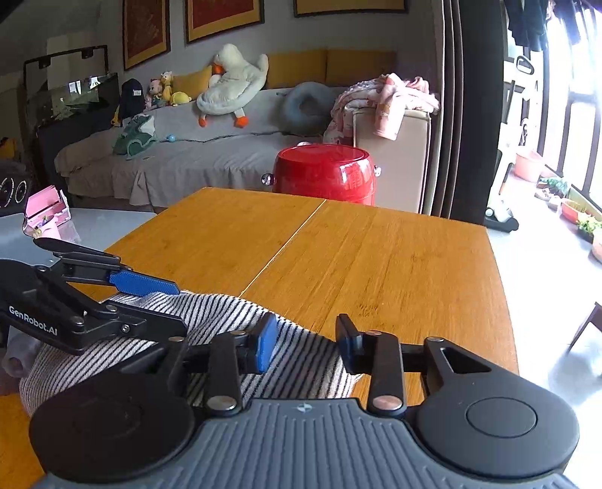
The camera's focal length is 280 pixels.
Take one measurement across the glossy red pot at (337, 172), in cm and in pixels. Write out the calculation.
Actual span ≈ 23.9 cm
Edge pixels: (274, 164), (374, 177)
Apparent span = √((374 - 274)² + (177 - 164)²) = 101 px
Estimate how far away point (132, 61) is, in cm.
181.1
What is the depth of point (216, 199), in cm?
49.6
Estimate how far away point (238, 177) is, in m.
1.043
